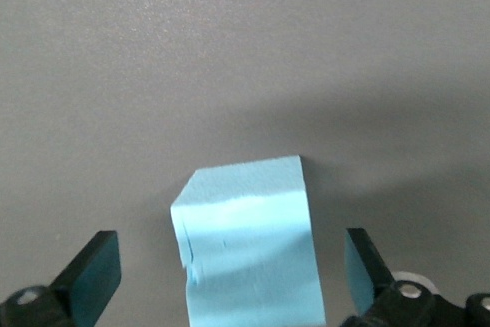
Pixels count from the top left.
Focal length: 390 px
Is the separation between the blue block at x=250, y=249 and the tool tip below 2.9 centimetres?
Yes
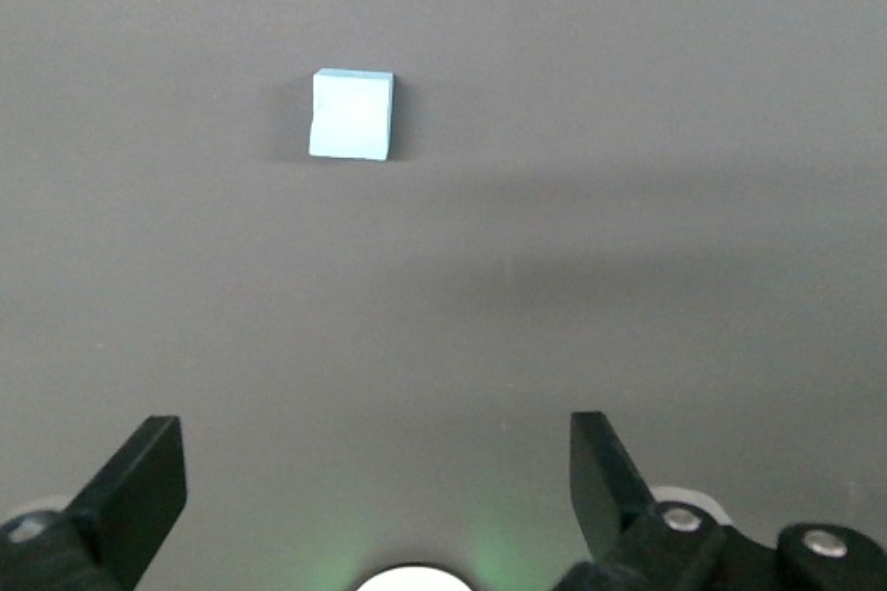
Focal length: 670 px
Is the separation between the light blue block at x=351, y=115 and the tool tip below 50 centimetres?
Yes
